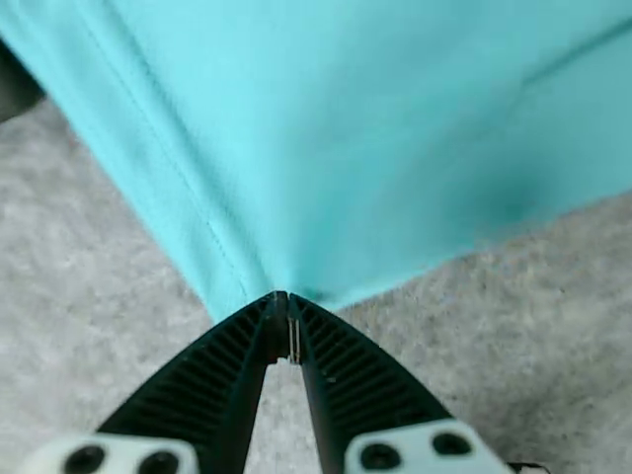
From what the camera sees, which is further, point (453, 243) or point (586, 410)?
point (586, 410)

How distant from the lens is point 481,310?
0.509 ft

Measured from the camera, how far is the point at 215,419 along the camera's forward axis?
0.08m

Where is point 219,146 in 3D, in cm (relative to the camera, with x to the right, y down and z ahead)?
(-2.4, -2.5, 12.8)

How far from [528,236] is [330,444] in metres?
0.10

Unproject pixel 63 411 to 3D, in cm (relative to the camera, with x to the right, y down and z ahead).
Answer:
(-9.3, 6.9, 17.4)

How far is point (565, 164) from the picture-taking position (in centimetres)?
12.9

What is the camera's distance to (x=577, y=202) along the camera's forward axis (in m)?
0.14

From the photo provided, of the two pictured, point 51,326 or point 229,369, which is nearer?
point 229,369

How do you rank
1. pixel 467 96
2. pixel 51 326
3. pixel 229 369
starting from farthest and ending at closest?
pixel 51 326 → pixel 467 96 → pixel 229 369

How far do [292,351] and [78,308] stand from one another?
80 millimetres

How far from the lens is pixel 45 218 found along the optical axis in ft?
0.45

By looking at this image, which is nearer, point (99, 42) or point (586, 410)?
point (99, 42)

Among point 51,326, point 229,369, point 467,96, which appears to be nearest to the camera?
point 229,369

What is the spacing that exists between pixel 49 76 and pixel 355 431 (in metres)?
0.11

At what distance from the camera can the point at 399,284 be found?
14.7 centimetres

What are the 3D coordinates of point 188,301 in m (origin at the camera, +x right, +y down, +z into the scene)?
(-0.039, 0.023, 0.152)

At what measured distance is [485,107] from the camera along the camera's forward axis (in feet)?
0.41

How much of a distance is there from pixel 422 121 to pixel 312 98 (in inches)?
1.23

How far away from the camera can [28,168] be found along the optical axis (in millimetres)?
131

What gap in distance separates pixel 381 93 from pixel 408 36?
0.050 feet

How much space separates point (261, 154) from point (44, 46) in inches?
2.39

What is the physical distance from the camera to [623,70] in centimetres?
12.0
